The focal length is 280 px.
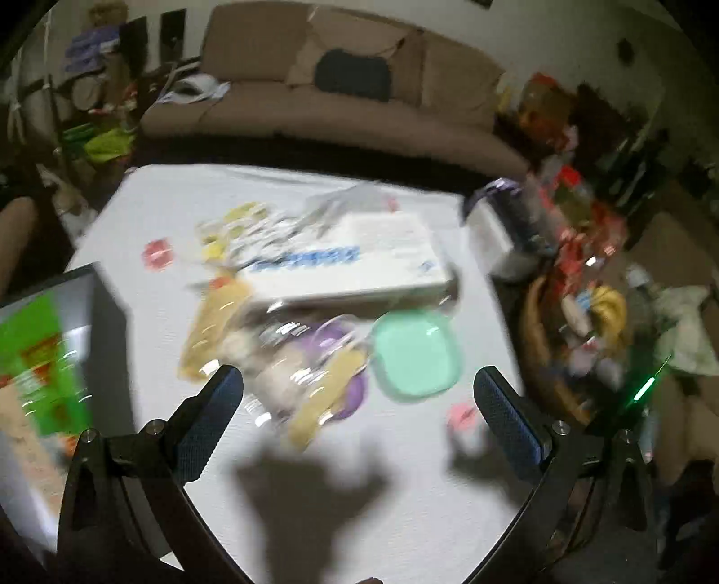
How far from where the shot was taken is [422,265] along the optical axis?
1.159 feet

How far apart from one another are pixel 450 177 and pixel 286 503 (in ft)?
4.24

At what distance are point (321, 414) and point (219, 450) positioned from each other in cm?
13.1

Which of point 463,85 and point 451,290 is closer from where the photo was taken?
point 451,290

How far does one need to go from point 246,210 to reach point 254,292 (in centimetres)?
25.2

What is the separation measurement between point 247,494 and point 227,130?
1098 millimetres

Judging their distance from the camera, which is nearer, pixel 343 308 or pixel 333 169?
pixel 343 308

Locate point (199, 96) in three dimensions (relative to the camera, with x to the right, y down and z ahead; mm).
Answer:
(-644, -789, 789)

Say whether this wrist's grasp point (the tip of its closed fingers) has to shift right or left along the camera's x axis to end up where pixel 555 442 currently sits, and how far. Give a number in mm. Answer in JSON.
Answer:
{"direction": "right", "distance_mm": 60}

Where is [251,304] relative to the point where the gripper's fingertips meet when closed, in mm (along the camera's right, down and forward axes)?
(-118, -18, 165)

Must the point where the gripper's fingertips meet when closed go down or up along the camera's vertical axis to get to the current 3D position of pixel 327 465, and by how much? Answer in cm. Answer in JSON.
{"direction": "down", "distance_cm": 16.6}

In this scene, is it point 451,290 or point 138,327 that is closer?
point 138,327

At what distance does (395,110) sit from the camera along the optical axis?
1109mm

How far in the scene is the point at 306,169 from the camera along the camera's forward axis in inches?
41.06

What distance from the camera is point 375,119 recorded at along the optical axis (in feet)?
3.18

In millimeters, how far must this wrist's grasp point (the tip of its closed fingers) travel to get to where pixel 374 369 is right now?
240

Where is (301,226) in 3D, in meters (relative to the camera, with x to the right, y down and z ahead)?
(-0.076, -0.087, 0.365)

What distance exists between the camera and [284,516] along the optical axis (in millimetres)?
222

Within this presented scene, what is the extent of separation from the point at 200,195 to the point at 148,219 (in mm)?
120

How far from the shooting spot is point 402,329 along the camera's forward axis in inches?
15.96

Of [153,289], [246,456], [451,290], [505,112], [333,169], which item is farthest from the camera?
[505,112]

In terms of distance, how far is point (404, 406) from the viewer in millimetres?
335

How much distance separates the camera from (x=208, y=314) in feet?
0.94

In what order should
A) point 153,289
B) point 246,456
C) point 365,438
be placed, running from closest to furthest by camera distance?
point 246,456
point 365,438
point 153,289

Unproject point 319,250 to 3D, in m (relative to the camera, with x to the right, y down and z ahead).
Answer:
(-0.048, -0.050, 0.346)

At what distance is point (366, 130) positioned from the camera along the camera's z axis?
949mm

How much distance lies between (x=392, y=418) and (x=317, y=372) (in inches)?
4.67
